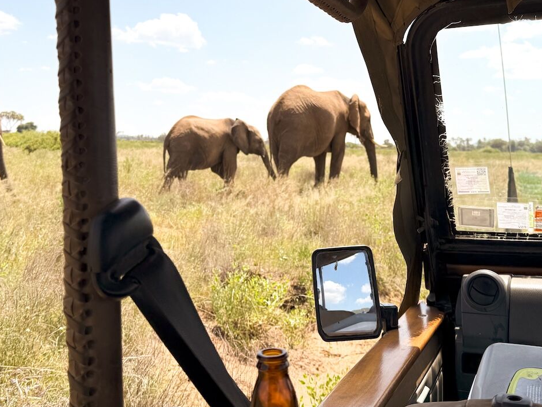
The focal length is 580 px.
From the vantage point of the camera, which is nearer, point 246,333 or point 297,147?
point 246,333

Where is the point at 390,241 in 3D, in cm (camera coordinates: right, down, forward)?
(142, 44, 692)

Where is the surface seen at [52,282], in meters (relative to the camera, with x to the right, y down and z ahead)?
(-1.67, 0.60, 4.51)

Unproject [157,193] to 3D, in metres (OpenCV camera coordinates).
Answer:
(-2.46, -0.24, 12.47)

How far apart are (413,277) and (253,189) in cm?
981

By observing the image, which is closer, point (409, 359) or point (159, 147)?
point (409, 359)

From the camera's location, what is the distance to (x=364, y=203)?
31.5 feet

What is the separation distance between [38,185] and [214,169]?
4.87 m

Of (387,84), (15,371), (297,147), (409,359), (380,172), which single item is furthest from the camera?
(380,172)

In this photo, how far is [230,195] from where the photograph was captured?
1183cm

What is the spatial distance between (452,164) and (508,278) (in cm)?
50

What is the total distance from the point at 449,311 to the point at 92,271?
5.64 feet

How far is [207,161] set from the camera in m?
14.2

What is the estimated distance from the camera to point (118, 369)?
0.59 meters

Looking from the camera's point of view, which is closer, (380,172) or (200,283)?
(200,283)

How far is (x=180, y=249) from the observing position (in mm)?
6344

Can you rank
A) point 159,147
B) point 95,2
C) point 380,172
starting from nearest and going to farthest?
point 95,2 → point 380,172 → point 159,147

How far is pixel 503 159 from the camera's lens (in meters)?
2.14

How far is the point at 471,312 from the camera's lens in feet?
6.17

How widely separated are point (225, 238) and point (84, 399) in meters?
6.03

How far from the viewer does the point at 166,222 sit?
8.41m

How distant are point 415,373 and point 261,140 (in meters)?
13.7

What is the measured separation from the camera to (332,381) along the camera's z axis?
12.9 ft
